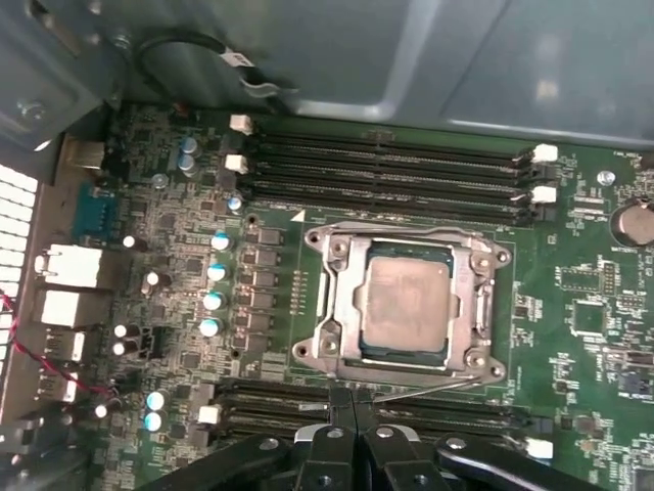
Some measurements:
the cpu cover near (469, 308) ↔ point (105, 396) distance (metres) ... 0.176
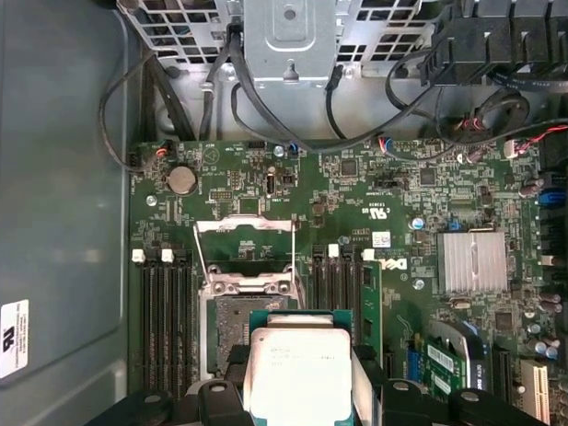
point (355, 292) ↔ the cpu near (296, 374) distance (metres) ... 0.115
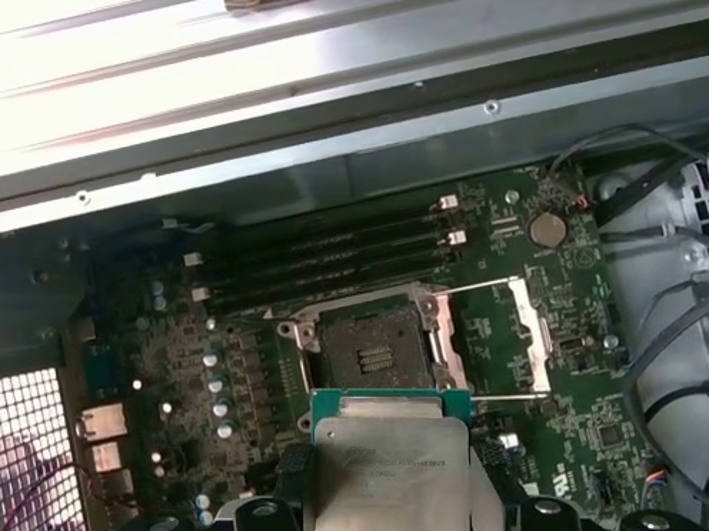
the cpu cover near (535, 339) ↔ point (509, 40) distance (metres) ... 0.189
